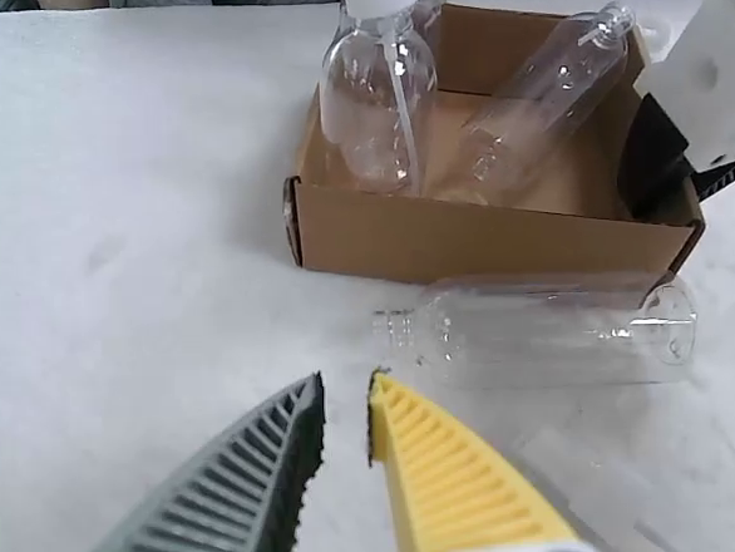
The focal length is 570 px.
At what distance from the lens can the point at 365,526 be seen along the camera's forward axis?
0.683 ft

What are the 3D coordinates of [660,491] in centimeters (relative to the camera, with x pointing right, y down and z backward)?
(11.2, 8.2, -21.8)

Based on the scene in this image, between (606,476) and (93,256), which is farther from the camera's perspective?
(93,256)

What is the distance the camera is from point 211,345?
261 mm

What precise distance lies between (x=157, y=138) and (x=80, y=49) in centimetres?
13.2

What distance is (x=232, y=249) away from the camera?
0.30m

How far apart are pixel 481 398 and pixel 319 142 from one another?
139mm

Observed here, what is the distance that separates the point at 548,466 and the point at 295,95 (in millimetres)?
280

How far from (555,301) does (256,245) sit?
15.3 cm

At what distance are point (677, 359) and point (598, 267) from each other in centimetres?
5.2

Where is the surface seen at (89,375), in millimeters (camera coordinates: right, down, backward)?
(-123, 44, -252)

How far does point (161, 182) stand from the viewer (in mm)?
331

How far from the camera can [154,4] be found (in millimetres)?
482

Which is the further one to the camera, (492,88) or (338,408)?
(492,88)

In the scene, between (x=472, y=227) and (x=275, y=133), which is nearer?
(x=472, y=227)

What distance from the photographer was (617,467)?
0.735ft

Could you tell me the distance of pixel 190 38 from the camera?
42.9 centimetres

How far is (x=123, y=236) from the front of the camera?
0.30 metres

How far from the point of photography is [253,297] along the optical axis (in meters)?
0.28

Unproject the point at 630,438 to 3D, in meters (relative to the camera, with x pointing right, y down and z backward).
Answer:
(0.106, 0.066, -0.230)

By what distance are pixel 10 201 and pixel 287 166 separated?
0.16 metres
